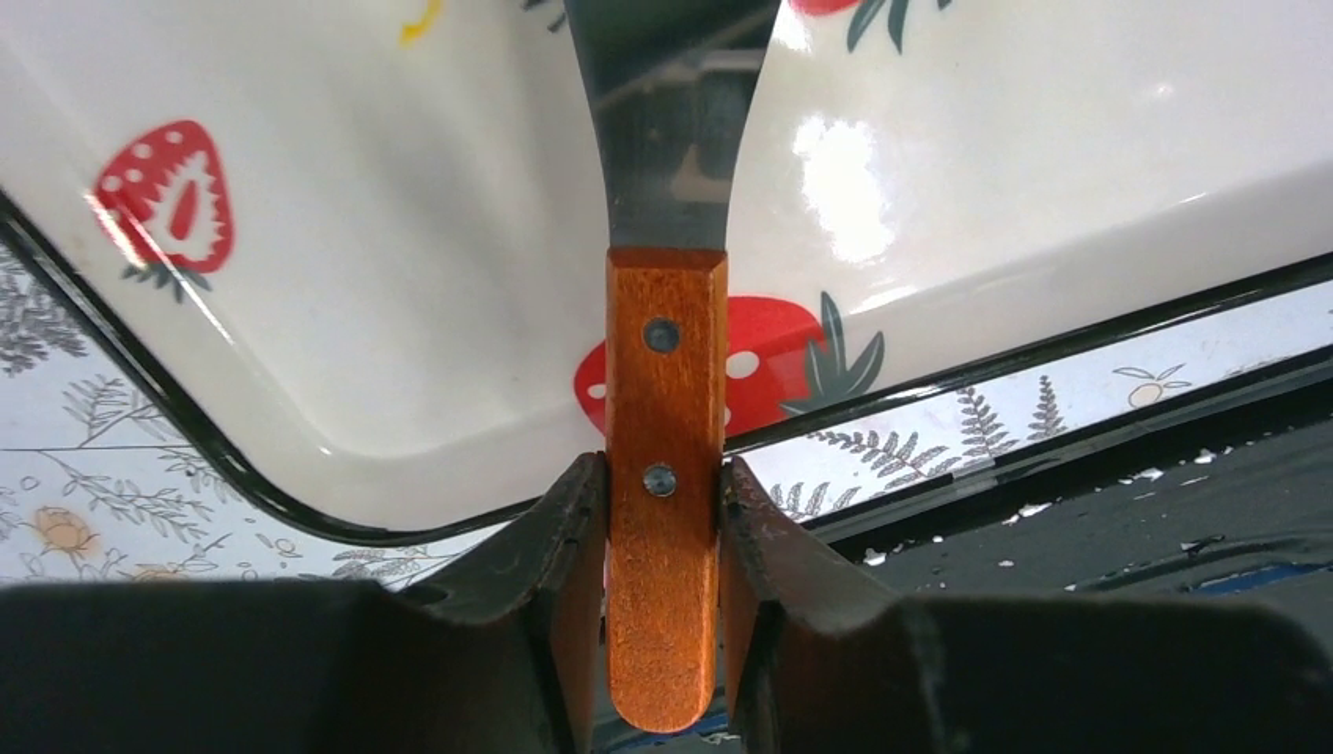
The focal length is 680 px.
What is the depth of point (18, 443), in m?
0.204
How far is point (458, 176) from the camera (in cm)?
15.6
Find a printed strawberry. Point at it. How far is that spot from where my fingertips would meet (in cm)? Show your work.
Where the fingertips would meet: at (659, 469), depth: about 14.9 cm
Printed strawberry: at (159, 189), depth: about 15.9 cm
Forward = object depth - fingertip depth = 15.9 - 14.9 = 1.0 cm
Right of the fingertips: about -11.9 cm
Down from the fingertips: about -6.5 cm
Distance = sqrt(forward^2 + right^2 + down^2) = sqrt(1.0^2 + (-11.9)^2 + (-6.5)^2) = 13.6 cm
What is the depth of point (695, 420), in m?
0.129
